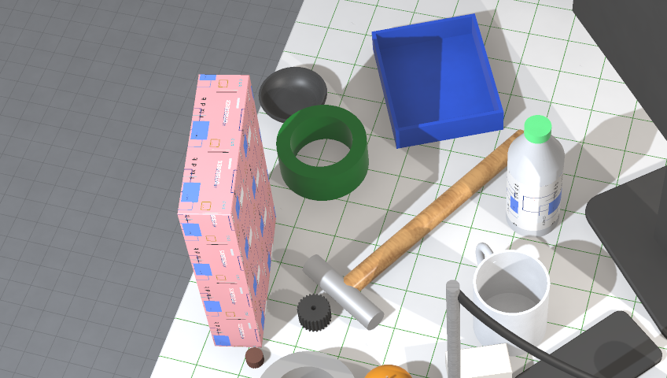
What is the Euclidean distance between point (455, 321) and the box near (228, 209)? (in m) Digits only.
=> 0.29
The gear near (314, 313) closer than point (455, 321)?
=> Nope.
Quick check: how far is the gear near (314, 313) from point (227, 309)? (in m) Digits only.
=> 0.11
Can you tell how far the box near (228, 209) is from the camera? (in m) Digits only.
=> 1.54
Which of point (227, 309) or point (178, 283) is the shorter distance from the camera?
=> point (227, 309)
Is distance camera to point (288, 255) smaller than 3 meters?
=> Yep.
